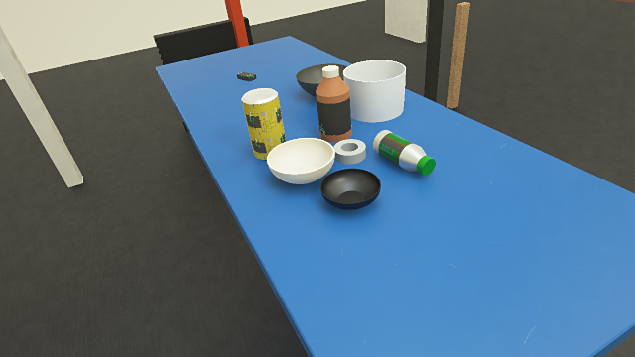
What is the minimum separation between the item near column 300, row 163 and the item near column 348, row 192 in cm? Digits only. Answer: 0.8
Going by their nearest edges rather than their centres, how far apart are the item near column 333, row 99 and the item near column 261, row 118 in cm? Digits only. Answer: 7.5
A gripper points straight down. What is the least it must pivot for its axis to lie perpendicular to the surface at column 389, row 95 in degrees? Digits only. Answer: 89
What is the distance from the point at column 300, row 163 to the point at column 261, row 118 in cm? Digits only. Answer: 10.5
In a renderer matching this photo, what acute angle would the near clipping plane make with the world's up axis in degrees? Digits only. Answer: 35
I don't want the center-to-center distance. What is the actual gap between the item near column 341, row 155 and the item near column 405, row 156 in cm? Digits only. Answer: 1.4
